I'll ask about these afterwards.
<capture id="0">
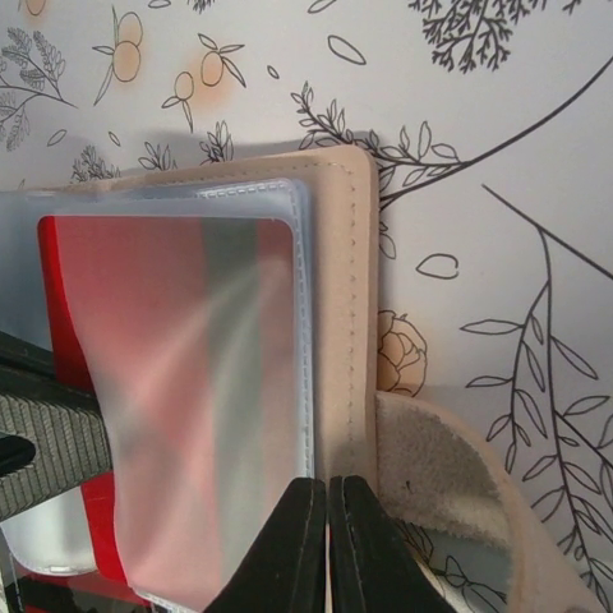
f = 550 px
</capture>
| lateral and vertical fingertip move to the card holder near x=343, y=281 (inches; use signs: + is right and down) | 0.0, -1.5 |
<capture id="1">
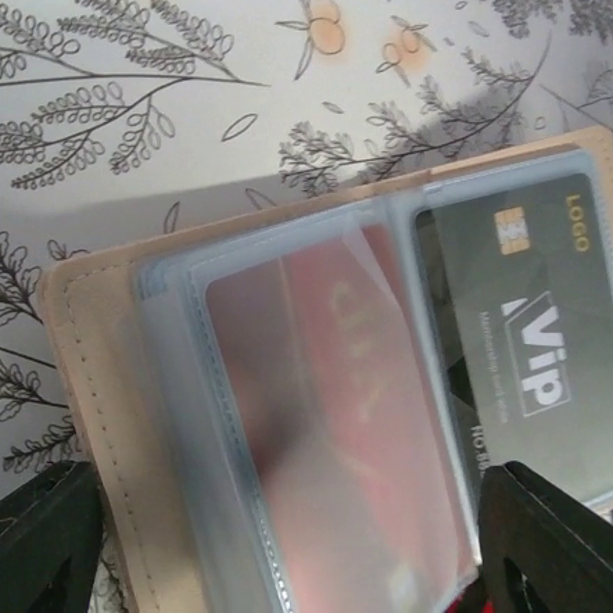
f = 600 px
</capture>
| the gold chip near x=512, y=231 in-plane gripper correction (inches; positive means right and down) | 2.2, -0.7 |
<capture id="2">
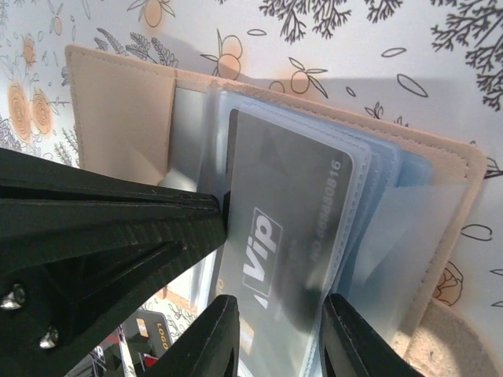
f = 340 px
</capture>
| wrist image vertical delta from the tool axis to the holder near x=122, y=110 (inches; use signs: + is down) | -1.6 |
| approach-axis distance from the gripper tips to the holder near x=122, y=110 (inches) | 2.9 |
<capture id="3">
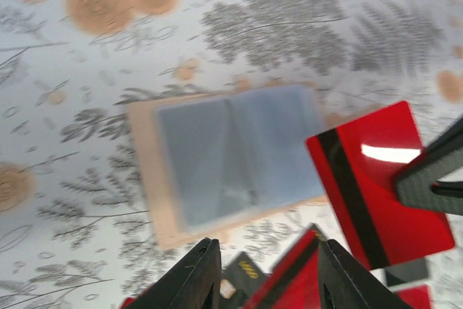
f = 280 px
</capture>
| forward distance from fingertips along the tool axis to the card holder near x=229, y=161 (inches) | 4.8 |
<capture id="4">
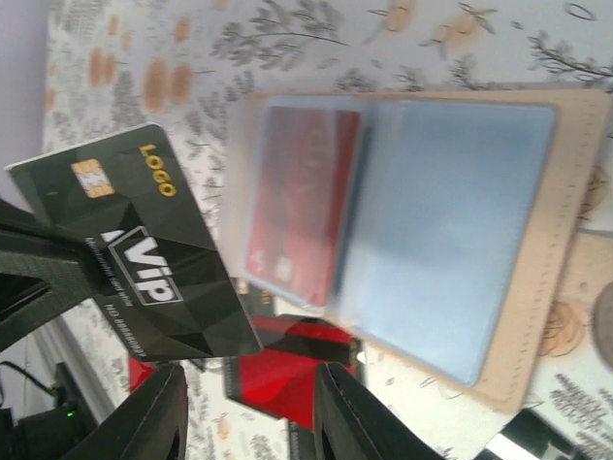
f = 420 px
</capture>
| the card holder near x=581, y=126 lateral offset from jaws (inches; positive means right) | 3.8 |
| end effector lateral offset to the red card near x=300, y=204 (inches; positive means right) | 0.8 |
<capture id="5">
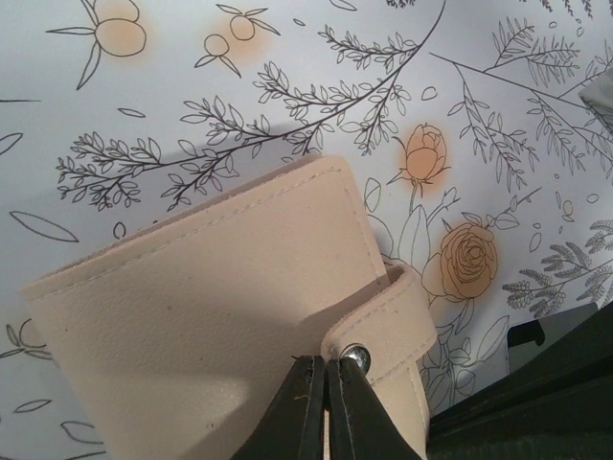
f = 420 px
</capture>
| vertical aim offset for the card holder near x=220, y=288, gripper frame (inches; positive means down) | -0.8 |
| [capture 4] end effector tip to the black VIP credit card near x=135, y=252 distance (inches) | 2.3 |
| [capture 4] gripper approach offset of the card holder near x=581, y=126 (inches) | 2.2 |
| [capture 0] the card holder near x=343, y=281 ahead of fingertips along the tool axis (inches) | 0.5 |
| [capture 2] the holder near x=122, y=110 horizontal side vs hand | left |
